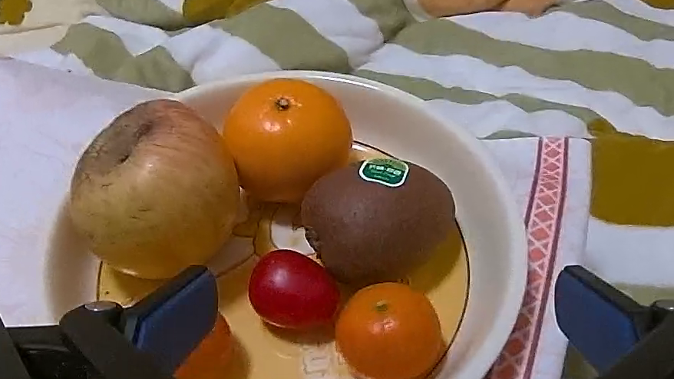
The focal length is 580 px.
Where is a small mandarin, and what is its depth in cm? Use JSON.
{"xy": [390, 333], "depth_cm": 18.5}
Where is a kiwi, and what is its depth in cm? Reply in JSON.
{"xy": [378, 218], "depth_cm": 21.4}
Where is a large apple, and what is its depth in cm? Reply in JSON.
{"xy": [153, 194], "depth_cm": 19.1}
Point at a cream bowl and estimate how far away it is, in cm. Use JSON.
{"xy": [496, 202], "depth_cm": 23.4}
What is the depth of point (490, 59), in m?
0.699
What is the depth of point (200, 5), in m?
0.742
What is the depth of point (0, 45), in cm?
70.3
